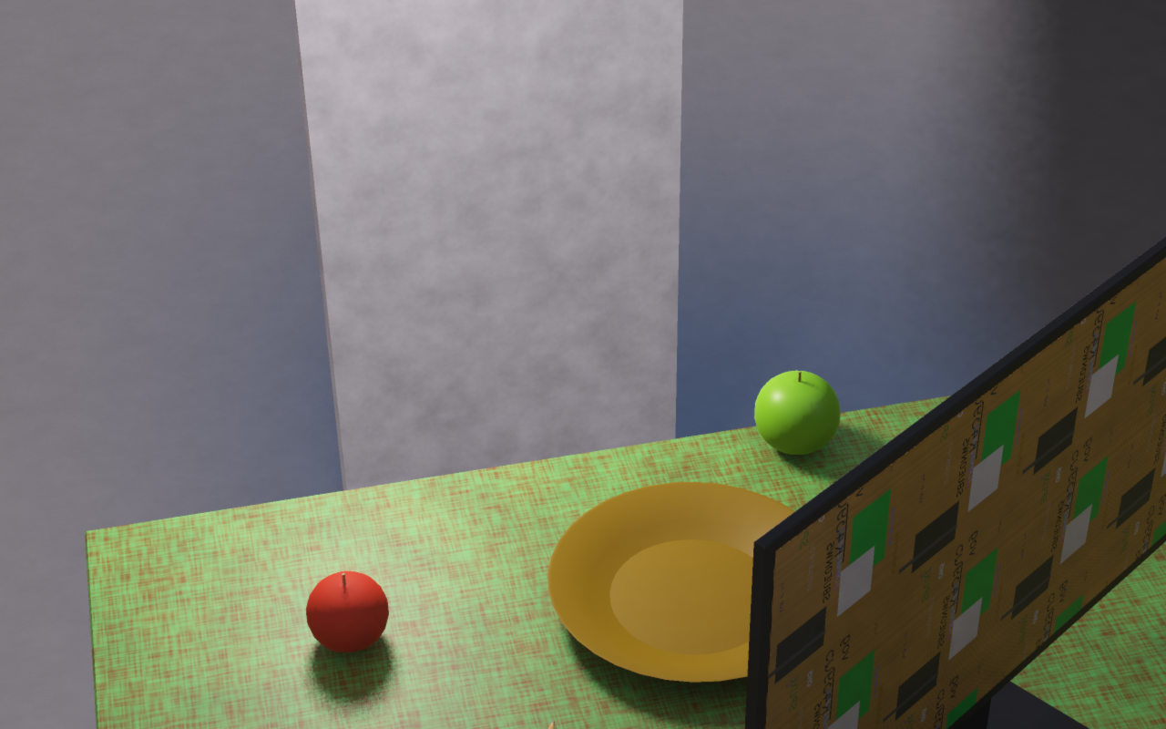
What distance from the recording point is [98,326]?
3616mm

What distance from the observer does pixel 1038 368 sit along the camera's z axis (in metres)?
1.296

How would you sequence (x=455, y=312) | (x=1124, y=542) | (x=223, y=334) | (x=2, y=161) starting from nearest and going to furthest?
(x=1124, y=542)
(x=455, y=312)
(x=223, y=334)
(x=2, y=161)

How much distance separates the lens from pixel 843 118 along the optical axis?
415.6 cm

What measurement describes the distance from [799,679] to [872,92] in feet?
10.260

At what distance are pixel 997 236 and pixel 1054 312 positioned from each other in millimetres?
247

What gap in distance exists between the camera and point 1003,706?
158.3 centimetres

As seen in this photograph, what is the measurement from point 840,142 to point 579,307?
1339 millimetres

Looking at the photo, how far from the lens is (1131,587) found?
5.580 ft

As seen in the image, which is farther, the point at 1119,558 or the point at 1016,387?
the point at 1119,558

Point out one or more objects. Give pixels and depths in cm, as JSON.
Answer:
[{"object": "plate", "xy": [664, 579], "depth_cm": 171.0}]

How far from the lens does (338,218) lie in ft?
8.922

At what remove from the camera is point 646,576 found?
1.713 m

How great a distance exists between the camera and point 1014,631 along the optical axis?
1.452 meters

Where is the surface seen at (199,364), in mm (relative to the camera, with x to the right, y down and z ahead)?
(-651, -1, 3526)

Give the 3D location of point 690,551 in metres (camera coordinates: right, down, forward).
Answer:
(0.089, 0.156, 1.736)

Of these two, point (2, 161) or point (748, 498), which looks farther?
point (2, 161)

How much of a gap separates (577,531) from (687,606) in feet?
0.378
